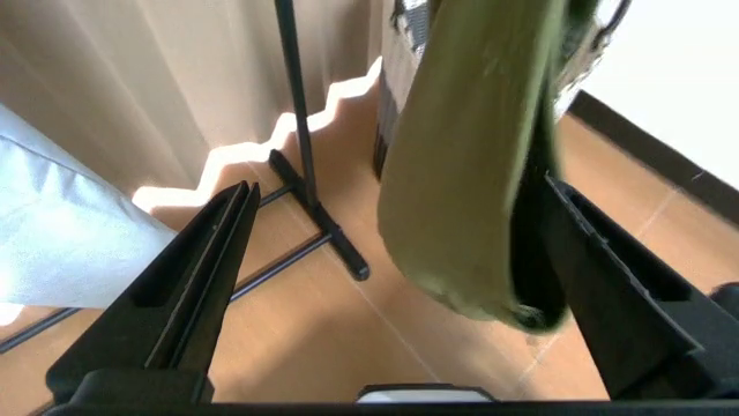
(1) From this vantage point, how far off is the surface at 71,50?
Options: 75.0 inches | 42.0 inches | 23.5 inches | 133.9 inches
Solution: 23.5 inches
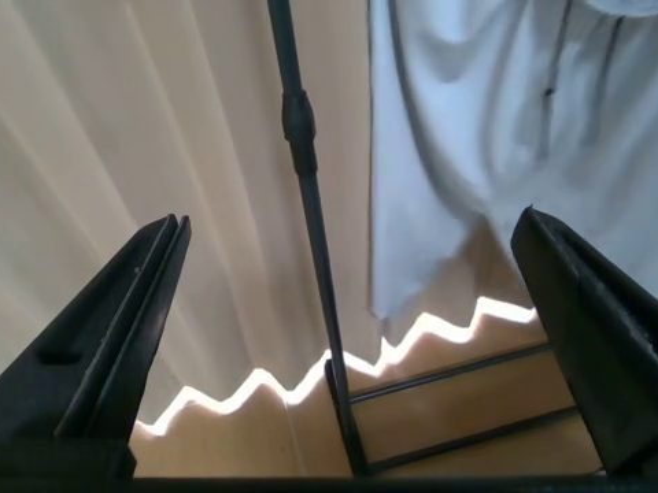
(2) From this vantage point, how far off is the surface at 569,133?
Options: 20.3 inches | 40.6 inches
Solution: 20.3 inches
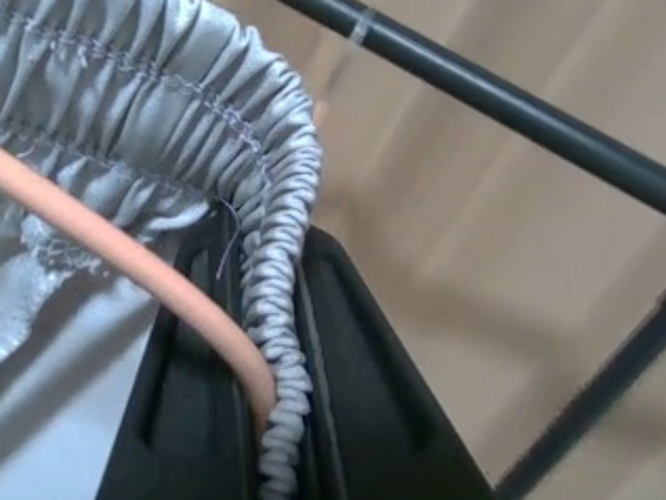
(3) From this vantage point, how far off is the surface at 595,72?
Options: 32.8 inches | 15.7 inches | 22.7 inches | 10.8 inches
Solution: 22.7 inches
